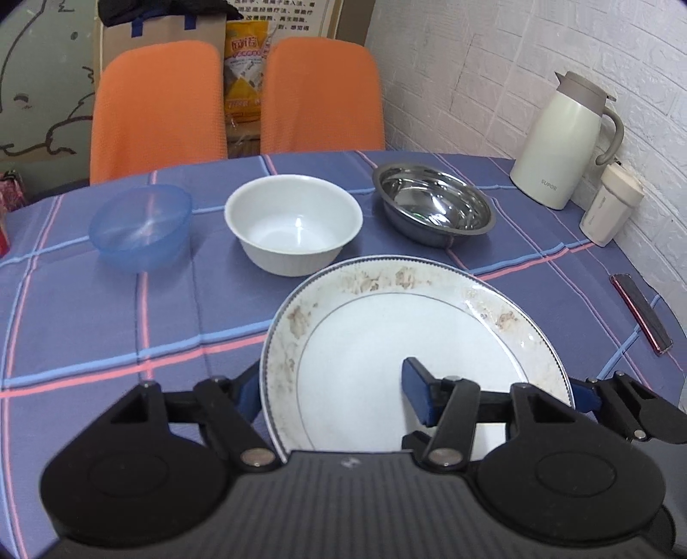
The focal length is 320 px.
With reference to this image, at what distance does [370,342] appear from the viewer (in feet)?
0.56

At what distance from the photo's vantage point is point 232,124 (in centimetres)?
93.7

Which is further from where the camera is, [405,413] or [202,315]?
[202,315]

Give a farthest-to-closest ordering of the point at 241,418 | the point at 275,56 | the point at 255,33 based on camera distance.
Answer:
the point at 255,33 → the point at 275,56 → the point at 241,418

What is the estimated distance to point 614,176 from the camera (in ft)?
1.27

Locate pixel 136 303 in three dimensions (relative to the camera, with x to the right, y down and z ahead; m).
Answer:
(-0.178, 0.014, 0.217)

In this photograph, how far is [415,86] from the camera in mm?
900

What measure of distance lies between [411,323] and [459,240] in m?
0.18

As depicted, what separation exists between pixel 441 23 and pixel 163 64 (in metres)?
0.79

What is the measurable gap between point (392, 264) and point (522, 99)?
2.288 feet

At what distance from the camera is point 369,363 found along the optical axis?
162 millimetres

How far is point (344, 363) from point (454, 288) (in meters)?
0.09

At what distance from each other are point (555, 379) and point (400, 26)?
121.4cm

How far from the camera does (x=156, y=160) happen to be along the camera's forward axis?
63.8 centimetres

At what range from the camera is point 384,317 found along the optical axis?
0.18 meters

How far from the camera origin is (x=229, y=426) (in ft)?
0.23

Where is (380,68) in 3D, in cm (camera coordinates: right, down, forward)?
(9.9, -84.2, 103.4)

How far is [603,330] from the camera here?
1.008 ft

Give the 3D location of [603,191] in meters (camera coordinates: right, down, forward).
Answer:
(0.436, -0.165, 0.417)

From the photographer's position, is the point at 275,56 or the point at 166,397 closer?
the point at 166,397

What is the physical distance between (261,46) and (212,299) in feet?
3.71

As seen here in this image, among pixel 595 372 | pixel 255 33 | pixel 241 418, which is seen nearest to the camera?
pixel 241 418

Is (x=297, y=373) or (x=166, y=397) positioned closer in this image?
(x=166, y=397)
